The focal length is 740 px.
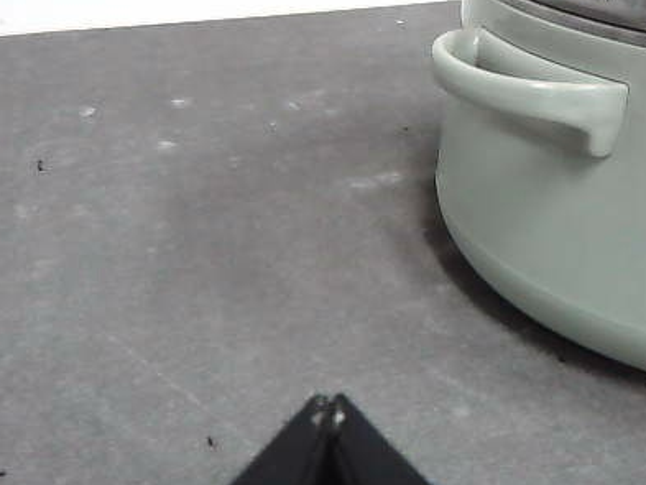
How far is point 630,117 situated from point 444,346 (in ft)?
0.408

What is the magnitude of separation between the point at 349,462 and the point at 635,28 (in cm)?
18.6

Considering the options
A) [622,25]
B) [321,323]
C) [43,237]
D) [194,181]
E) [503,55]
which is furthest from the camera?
[194,181]

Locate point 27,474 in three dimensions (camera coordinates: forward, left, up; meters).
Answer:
(0.262, 0.104, -0.082)

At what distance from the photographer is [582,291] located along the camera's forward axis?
27.6 centimetres

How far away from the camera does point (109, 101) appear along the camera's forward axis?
55.1 cm

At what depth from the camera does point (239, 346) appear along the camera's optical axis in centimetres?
31.9

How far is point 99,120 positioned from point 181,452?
0.316 meters

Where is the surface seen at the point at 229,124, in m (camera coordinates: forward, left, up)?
(0.516, 0.064, 0.081)

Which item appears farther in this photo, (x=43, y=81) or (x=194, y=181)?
(x=43, y=81)

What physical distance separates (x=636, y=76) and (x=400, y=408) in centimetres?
14.4

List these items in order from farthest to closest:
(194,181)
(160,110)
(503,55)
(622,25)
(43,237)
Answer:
1. (160,110)
2. (194,181)
3. (43,237)
4. (503,55)
5. (622,25)

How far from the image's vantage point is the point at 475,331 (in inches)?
12.84

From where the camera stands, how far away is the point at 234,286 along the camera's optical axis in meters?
0.356

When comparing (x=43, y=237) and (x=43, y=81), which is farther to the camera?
(x=43, y=81)

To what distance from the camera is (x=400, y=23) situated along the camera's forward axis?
715 millimetres

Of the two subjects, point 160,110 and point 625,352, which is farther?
point 160,110

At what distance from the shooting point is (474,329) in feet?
1.074

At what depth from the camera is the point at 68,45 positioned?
65.8 cm

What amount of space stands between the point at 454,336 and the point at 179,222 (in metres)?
0.167

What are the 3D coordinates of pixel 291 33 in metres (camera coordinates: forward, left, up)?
(0.685, 0.028, 0.189)

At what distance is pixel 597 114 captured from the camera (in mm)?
237

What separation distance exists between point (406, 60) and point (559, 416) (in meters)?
0.410
